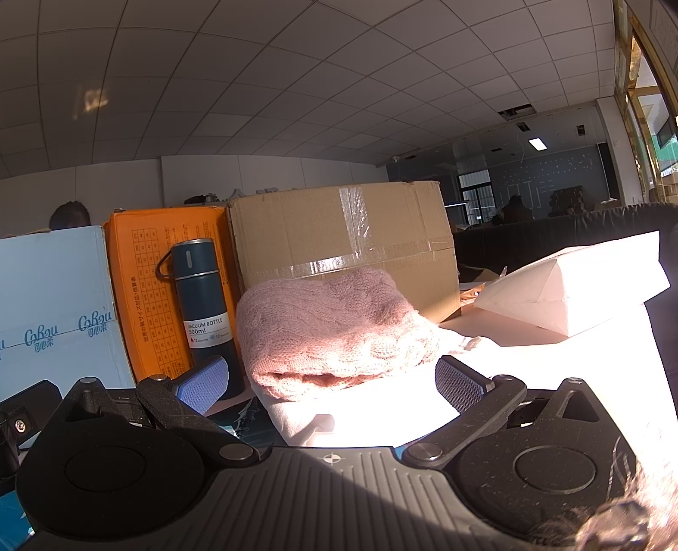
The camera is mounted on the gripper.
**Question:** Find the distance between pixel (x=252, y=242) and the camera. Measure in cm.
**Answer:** Maybe 46.2cm.

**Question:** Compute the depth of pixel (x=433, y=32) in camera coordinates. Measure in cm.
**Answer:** It's roughly 205.2cm from the lens.

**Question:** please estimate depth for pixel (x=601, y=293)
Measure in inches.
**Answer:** Looks like 12.8in.

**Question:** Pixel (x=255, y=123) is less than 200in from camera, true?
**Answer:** Yes.

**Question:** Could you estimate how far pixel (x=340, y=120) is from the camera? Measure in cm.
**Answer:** It's about 380.3cm away.

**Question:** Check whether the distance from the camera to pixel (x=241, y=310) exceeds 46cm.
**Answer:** No.

